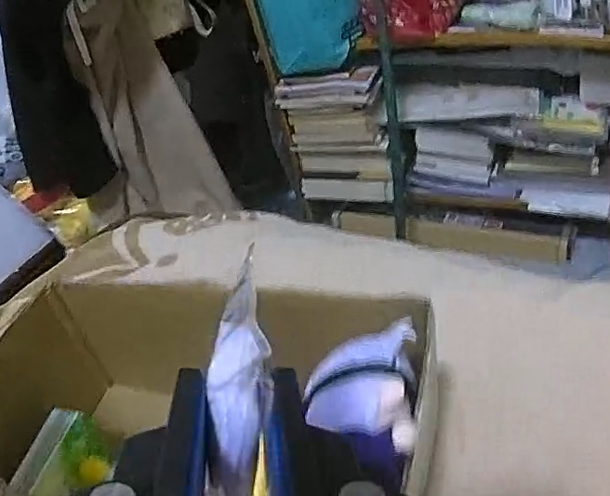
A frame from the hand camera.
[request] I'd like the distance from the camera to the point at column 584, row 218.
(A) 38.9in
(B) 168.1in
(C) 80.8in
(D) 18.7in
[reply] (A) 38.9in
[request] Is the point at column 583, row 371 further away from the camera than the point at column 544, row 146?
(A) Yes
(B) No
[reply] (B) No
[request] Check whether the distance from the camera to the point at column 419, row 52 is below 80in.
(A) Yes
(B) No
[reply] (A) Yes
